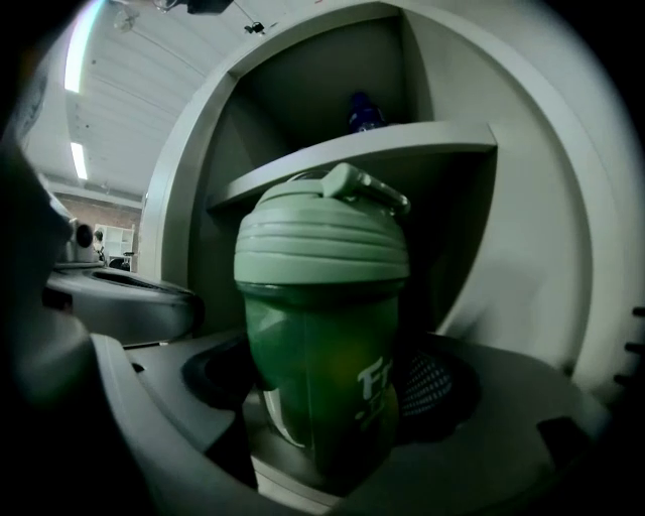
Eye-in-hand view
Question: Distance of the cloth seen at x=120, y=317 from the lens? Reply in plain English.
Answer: No cloth in view, so I can't say.

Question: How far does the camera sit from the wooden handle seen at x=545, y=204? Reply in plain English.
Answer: I'd need a view that shows the wooden handle, and this one doesn't.

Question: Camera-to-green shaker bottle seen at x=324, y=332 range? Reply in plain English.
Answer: 65 mm from the camera.

